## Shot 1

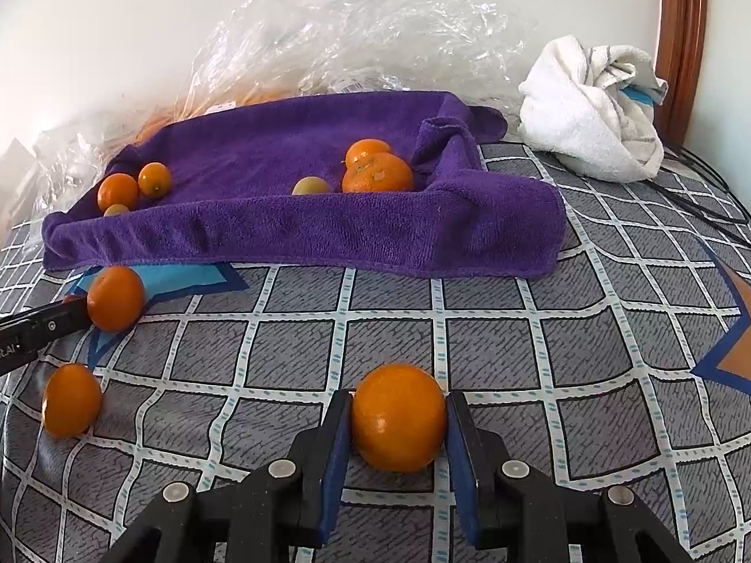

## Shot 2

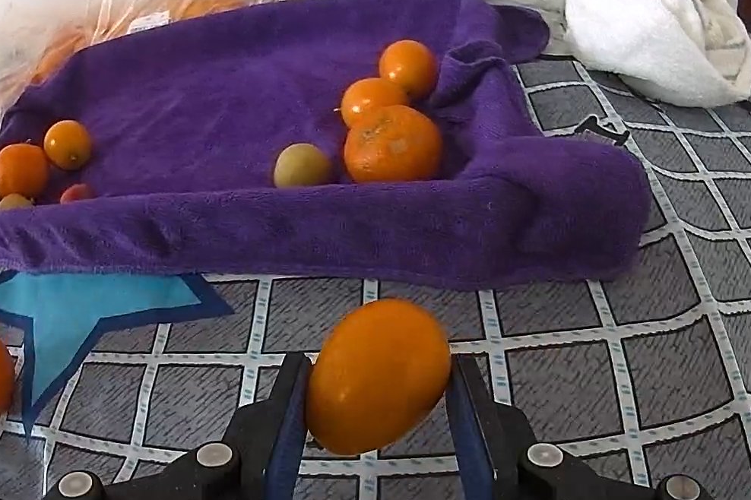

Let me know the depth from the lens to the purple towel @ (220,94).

Around 11 in.

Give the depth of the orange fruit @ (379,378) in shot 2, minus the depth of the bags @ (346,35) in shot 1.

-9 in.

